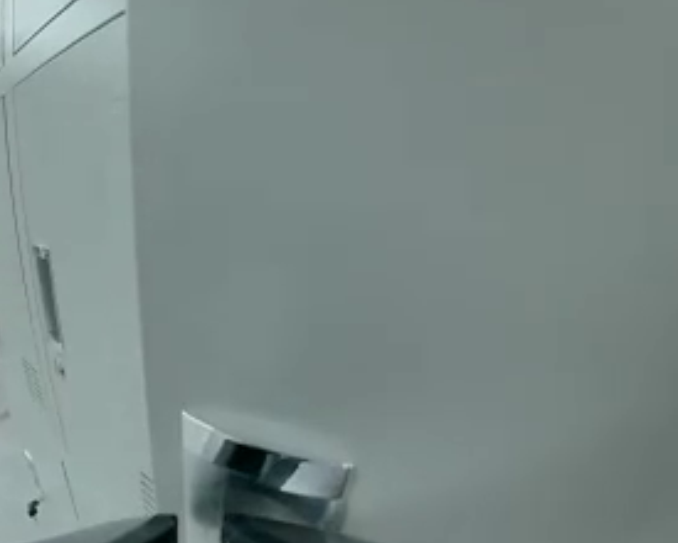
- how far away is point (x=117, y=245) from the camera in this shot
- ~19 cm
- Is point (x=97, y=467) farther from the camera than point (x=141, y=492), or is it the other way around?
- Point (x=97, y=467)
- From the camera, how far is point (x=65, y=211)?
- ~22 cm
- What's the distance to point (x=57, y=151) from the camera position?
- ~21 cm
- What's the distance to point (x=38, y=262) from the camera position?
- ~27 cm
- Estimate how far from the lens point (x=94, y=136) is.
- ~19 cm
